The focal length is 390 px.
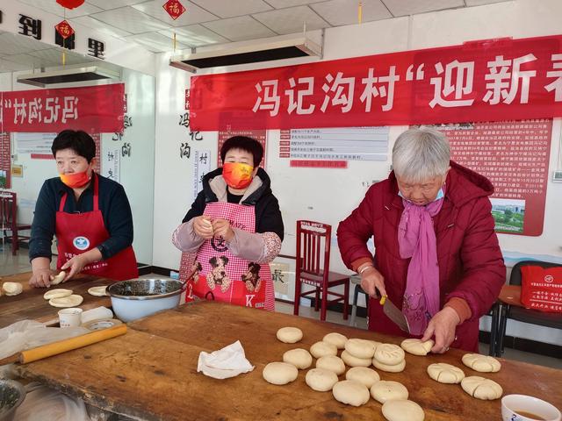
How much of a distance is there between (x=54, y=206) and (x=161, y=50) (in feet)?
13.6

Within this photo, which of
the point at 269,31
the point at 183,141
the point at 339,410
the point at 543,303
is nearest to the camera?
the point at 339,410

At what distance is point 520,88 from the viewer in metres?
3.55

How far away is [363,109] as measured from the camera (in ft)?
14.1

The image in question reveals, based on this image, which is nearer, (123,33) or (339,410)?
(339,410)

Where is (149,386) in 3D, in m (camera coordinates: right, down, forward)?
(-0.35, 0.48, 1.06)

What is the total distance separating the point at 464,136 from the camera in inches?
152

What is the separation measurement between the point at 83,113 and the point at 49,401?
4622 mm

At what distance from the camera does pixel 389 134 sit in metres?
4.24

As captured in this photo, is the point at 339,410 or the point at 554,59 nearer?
the point at 339,410

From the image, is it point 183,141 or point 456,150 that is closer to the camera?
point 456,150

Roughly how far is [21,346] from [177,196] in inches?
185

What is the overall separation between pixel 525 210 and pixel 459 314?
2869 millimetres

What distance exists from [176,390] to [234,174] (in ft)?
3.78

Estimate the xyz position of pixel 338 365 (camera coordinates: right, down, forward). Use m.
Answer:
(0.18, 0.48, 1.21)

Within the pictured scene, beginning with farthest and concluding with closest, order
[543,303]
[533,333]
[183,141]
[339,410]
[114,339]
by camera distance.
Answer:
[183,141]
[533,333]
[543,303]
[114,339]
[339,410]

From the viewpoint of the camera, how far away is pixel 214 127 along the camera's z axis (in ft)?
17.6

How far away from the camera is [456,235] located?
1554 millimetres

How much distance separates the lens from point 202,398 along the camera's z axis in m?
1.02

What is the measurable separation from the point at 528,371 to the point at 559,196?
2.94 meters

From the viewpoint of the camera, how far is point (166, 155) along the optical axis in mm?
5914

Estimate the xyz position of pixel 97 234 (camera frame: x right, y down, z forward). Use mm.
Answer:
(-1088, 143, 2338)

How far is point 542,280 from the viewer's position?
10.5 ft
